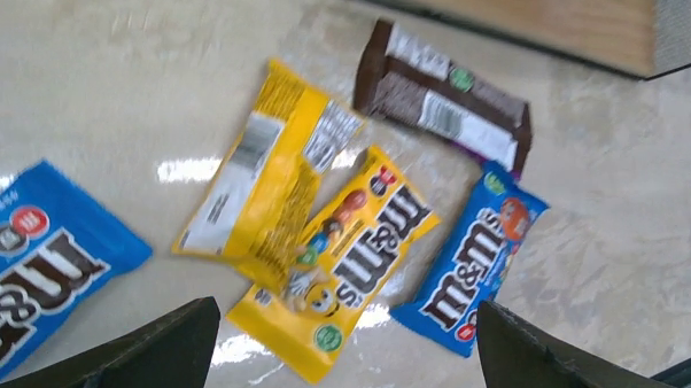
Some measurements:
**Question:** Which direction, left or right, would you tug the blue packet located at (60, 246) to get it nearer the middle of the image?
**Answer:** right

**Question:** Would choosing the dark brown packet located at (391, 87) be an error if the request was for whichever of the dark brown packet located at (391, 87) and the blue packet located at (60, 246) is further left in the image?
**Answer:** yes

